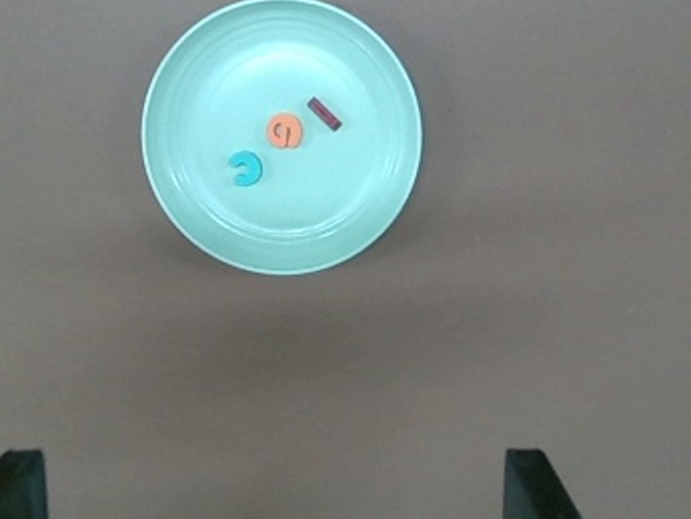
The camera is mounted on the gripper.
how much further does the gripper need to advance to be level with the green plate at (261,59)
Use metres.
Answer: Roughly 0.405 metres.
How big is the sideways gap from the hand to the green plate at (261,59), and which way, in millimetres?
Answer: Should be 37 millimetres to the left.
